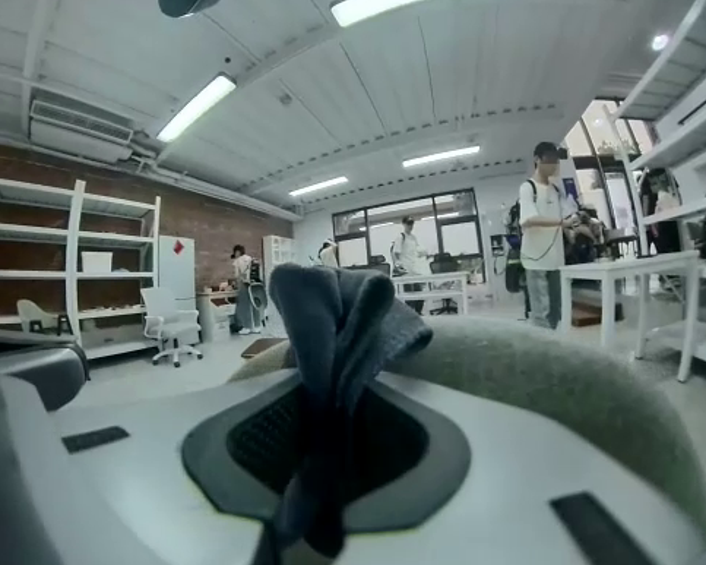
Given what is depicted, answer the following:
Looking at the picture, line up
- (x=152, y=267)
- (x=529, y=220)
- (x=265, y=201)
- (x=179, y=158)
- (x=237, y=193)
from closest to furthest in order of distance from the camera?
(x=529, y=220) < (x=152, y=267) < (x=179, y=158) < (x=237, y=193) < (x=265, y=201)

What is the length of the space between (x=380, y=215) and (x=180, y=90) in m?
4.42

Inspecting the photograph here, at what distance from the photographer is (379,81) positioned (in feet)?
6.07

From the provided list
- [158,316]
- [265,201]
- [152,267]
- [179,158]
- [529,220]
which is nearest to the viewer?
[529,220]

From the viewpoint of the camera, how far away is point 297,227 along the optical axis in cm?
551.3

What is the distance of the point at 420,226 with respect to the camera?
4808 millimetres

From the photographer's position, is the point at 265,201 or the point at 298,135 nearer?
the point at 298,135

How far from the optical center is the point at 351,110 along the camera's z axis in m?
2.31

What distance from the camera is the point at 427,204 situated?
4676mm

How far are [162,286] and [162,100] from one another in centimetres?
223.4

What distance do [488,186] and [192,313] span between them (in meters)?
5.80

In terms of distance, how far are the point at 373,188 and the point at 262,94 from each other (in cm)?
347.9

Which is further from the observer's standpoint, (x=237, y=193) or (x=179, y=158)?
(x=237, y=193)

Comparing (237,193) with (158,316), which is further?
(237,193)

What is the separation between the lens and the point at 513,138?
2.90m

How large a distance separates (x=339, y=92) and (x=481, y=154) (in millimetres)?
3087

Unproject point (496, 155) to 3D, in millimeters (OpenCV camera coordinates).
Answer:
(2898, -2412, 3572)

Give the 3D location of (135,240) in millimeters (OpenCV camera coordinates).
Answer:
(-2496, -429, 1799)

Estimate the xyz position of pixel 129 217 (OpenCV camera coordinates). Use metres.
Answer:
(-3.080, -0.840, 2.063)

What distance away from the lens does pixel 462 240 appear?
4.60 meters

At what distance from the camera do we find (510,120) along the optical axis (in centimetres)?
233.0

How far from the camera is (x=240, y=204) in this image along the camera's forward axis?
3983 millimetres

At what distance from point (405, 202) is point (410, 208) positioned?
0.17 m
